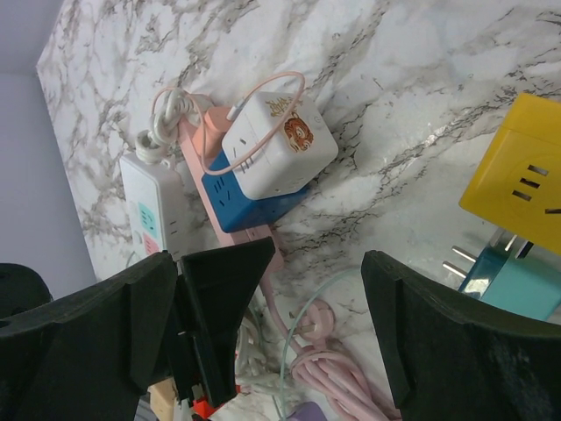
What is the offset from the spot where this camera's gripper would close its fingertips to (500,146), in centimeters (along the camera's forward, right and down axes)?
(0.7, 10.6, -5.0)

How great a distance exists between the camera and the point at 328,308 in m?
0.320

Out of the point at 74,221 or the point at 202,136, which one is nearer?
the point at 202,136

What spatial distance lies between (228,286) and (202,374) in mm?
61

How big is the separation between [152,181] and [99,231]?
0.410 meters

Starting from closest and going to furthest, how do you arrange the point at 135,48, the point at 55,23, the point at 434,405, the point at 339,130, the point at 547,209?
the point at 434,405, the point at 547,209, the point at 339,130, the point at 135,48, the point at 55,23

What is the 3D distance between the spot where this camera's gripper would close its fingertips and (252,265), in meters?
0.125

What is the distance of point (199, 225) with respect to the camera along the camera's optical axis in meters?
0.436

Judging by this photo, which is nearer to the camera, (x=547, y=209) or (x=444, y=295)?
(x=444, y=295)

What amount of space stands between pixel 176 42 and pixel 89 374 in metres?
0.395

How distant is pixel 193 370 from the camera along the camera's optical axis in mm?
233

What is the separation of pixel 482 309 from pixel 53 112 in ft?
2.774

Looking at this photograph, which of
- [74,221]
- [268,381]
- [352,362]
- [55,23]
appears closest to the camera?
[352,362]

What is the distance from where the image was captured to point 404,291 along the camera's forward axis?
100mm

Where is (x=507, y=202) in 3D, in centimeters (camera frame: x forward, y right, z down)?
(15.9, 10.5, -0.5)

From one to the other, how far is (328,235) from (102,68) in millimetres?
453

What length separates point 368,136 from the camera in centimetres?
26.2

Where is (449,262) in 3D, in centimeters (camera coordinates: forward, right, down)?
(24.1, 11.7, 3.5)

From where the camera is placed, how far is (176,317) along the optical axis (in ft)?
0.787

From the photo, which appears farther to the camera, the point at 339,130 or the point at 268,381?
the point at 268,381

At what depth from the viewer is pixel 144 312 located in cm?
11.3

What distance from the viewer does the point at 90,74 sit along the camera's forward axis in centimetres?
55.8

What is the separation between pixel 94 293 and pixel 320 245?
236mm

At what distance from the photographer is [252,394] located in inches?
17.15

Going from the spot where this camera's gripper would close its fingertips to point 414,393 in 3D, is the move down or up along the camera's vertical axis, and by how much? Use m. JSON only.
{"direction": "down", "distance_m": 0.030}

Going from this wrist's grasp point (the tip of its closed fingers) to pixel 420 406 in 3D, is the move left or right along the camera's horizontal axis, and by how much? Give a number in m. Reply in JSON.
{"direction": "right", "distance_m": 0.042}

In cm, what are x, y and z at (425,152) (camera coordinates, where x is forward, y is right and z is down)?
(23.6, 9.8, -4.1)
